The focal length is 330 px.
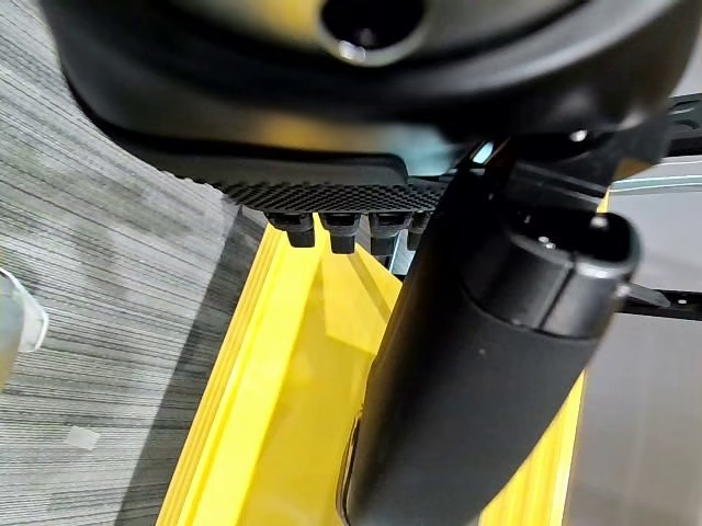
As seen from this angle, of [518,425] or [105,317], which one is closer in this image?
[518,425]

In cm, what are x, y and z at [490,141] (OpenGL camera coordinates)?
(2.0, 2.2, -5.3)

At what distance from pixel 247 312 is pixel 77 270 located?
0.27 meters

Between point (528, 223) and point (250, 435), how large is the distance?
0.51 meters

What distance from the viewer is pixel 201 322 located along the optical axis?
2.110 ft

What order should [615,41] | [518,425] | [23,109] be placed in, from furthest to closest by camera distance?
1. [23,109]
2. [518,425]
3. [615,41]

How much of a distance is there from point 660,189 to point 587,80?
1196 mm

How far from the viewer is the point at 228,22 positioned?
40 mm

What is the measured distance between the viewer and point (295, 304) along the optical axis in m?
0.51

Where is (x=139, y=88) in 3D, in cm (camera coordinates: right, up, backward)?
(-3.2, 2.7, -4.6)

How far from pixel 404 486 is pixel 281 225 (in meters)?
0.12

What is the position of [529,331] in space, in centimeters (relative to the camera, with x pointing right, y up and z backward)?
(2.5, -0.9, -5.2)

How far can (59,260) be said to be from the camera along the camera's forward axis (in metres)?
0.46

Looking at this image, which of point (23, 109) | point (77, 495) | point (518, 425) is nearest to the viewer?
point (518, 425)

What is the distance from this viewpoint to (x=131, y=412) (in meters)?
0.56

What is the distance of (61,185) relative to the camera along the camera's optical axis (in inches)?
18.00

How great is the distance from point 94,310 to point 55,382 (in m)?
0.11

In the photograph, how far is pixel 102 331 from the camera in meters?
0.51

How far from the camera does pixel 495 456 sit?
0.07m

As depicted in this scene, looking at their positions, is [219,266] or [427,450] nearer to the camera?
[427,450]

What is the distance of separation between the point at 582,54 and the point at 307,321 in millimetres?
525

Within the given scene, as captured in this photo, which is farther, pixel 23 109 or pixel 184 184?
pixel 184 184

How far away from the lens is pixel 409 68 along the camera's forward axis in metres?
0.04
